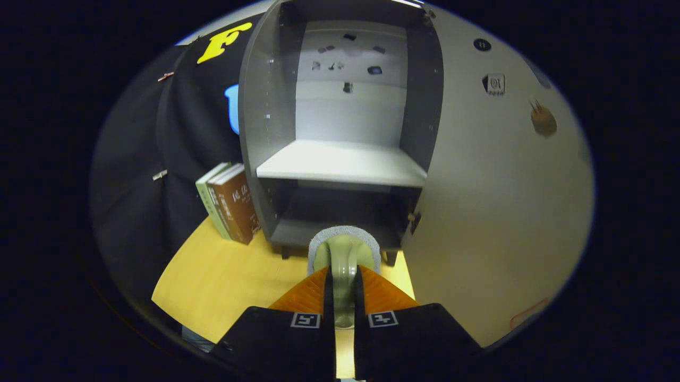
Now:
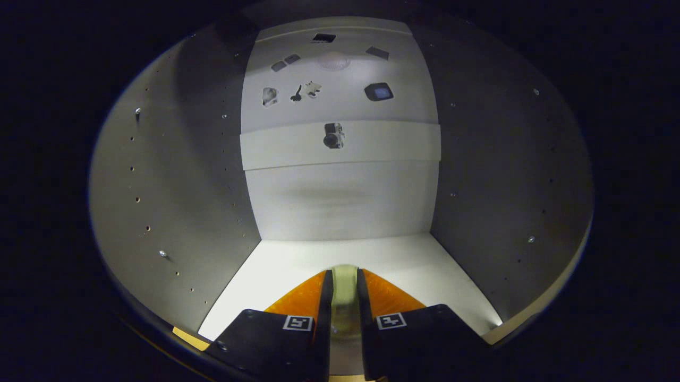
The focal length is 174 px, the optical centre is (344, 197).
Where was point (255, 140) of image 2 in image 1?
[305, 85]
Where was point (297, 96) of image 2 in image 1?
[331, 68]
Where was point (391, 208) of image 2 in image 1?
[374, 127]
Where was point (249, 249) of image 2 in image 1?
[287, 143]
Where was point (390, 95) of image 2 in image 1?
[380, 72]
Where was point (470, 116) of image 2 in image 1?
[416, 84]
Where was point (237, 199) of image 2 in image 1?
[291, 113]
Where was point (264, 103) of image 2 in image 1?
[313, 68]
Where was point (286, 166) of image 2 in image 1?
[321, 100]
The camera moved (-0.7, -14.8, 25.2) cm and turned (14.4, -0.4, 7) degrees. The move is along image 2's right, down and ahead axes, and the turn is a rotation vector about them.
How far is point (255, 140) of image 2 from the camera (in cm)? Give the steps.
Match in image 1: (305, 85)
Lens distortion: too large to triangulate
Depth by eye ~ 24.7 cm
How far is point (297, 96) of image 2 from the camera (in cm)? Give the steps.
Match in image 1: (331, 68)
Lens distortion: too large to triangulate
Depth by eye ~ 22.8 cm
